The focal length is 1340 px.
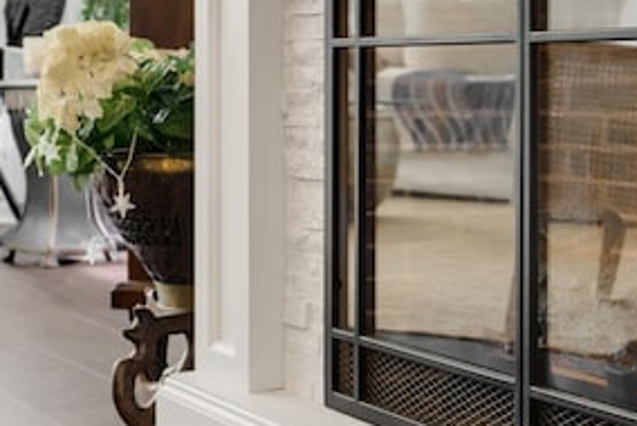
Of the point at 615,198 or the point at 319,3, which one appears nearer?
the point at 615,198

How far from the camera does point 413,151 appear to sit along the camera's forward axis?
64.0 inches

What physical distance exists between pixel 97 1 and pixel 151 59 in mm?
2882

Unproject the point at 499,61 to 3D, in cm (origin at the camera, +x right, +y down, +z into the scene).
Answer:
(20, -17, 150)

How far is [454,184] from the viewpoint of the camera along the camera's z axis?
1.57m

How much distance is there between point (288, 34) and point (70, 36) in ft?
1.40

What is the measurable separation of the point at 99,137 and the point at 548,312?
922mm

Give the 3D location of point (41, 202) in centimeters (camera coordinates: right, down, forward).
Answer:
(-90, -3, 439)

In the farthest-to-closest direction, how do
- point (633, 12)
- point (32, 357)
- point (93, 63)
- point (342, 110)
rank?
point (32, 357) > point (93, 63) > point (342, 110) > point (633, 12)

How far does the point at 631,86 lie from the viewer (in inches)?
52.3

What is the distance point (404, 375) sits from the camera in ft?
5.45

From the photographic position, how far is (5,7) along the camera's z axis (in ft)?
16.9

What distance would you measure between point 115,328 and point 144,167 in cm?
118

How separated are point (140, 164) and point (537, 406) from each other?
0.89 metres

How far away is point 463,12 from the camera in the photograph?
1.54 metres

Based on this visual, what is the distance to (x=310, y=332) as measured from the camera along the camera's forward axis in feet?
5.97

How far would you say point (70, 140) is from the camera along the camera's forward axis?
6.91 ft

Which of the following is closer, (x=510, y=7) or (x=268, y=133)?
(x=510, y=7)

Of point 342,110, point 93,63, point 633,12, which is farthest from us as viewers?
point 93,63

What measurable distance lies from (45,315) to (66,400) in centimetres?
95

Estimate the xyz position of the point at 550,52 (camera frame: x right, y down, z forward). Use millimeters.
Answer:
(248, -171, 1419)

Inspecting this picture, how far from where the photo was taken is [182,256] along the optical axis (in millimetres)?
2143

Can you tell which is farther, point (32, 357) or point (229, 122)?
point (32, 357)
